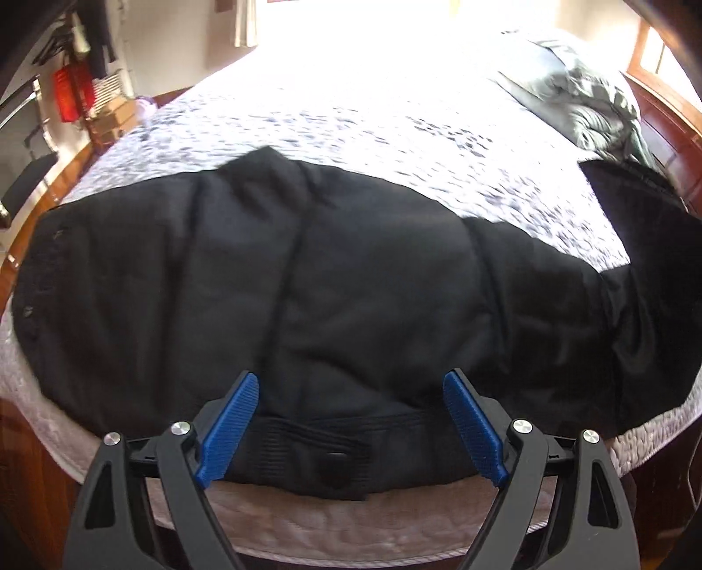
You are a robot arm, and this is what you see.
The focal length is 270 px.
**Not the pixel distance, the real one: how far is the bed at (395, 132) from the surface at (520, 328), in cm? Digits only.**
35.1

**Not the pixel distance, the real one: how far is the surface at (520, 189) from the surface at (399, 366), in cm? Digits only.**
34.6

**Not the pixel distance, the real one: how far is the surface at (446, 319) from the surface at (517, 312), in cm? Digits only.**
6.2

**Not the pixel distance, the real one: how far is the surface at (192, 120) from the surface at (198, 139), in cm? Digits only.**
11.9

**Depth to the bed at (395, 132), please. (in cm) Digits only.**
36.5

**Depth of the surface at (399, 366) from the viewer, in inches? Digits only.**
6.3

